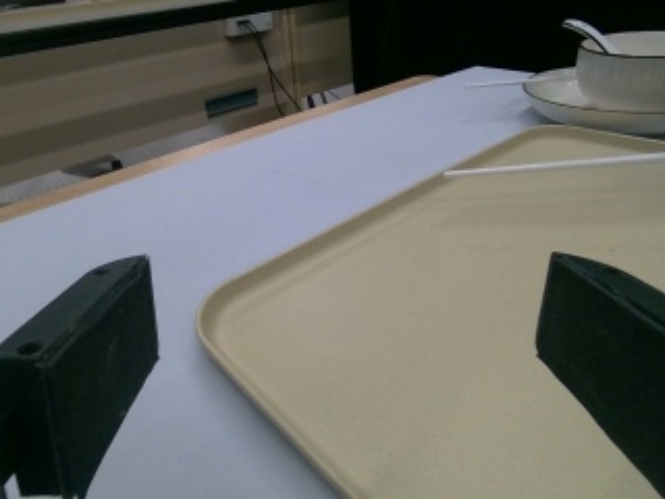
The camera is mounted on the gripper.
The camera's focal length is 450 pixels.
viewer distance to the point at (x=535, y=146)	40.9 cm
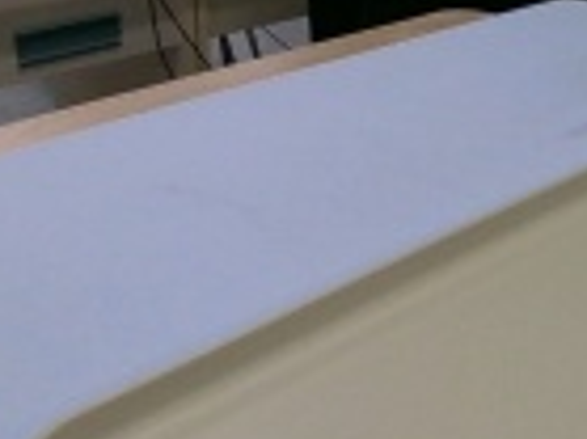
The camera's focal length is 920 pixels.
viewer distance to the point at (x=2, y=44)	145.8 cm
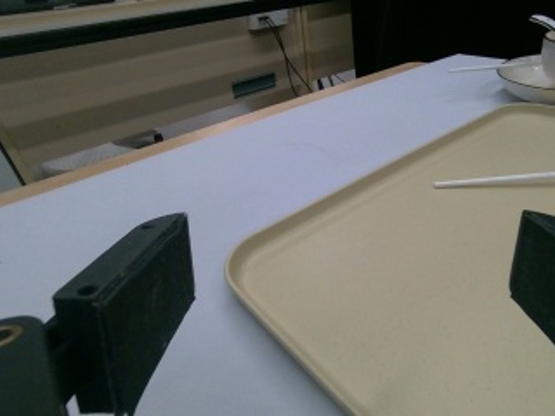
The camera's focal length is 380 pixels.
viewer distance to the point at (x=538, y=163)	29.5 cm
